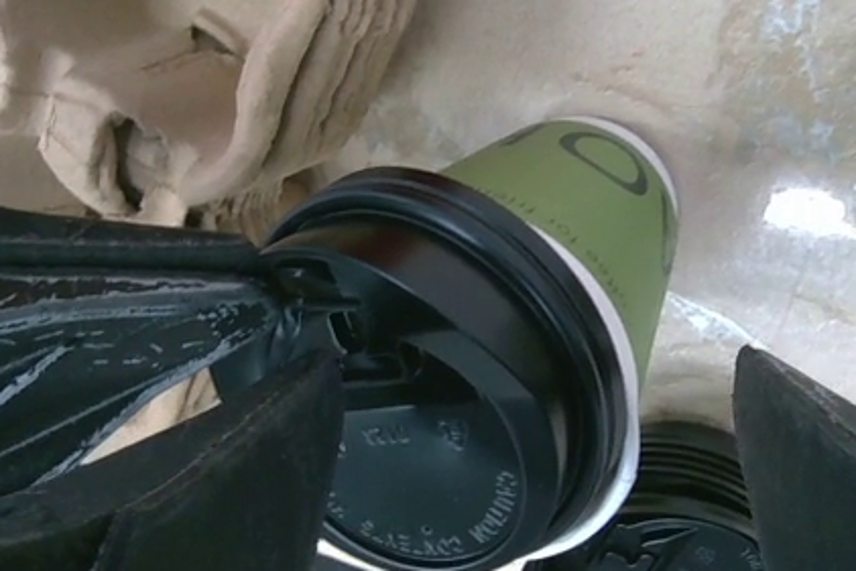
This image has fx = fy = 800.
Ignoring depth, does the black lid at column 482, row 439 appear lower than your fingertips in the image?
Yes.
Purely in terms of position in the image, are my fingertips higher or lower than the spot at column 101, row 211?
Lower.
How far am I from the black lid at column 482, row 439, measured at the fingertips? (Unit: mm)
17 millimeters.
